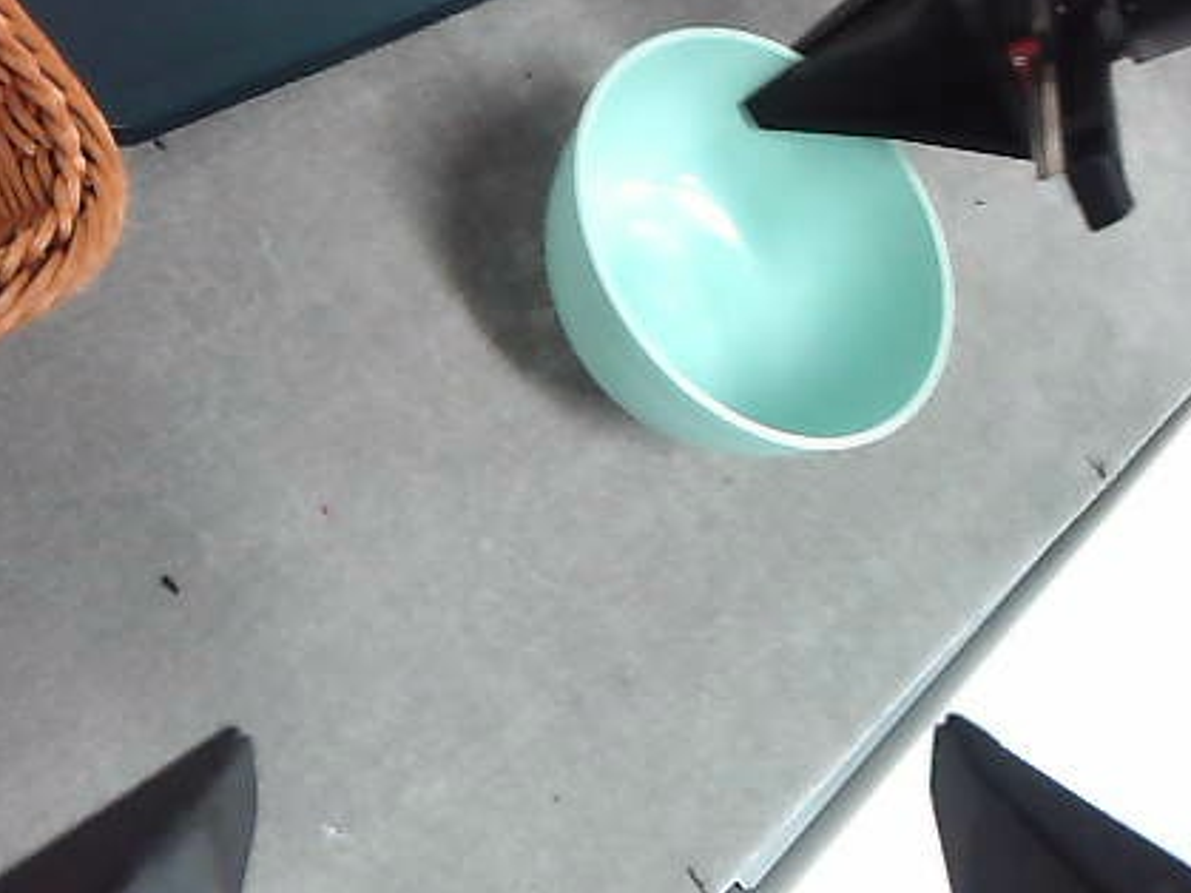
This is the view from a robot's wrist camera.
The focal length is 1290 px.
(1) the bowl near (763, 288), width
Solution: 116 mm
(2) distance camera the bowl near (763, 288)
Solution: 403 mm
